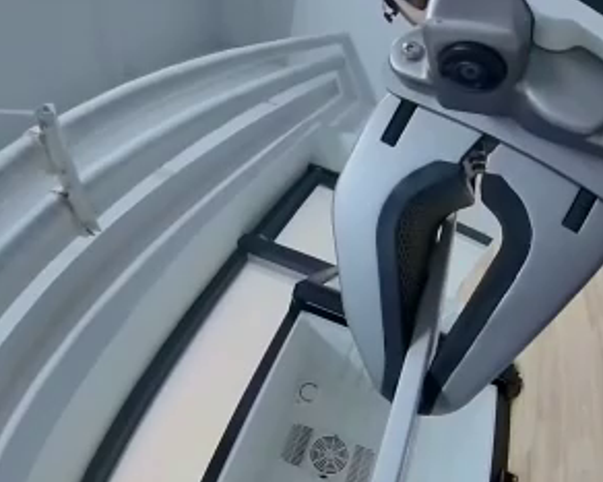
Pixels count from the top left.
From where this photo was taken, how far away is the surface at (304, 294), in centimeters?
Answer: 57.8 centimeters
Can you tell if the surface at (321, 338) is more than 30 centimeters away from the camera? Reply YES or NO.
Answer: YES
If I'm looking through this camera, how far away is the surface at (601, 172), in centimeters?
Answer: 8.5 centimeters
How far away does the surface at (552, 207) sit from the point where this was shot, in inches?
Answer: 3.7 inches
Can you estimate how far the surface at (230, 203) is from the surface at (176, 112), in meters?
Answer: 0.458 meters
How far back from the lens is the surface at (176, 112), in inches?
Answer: 53.4 inches
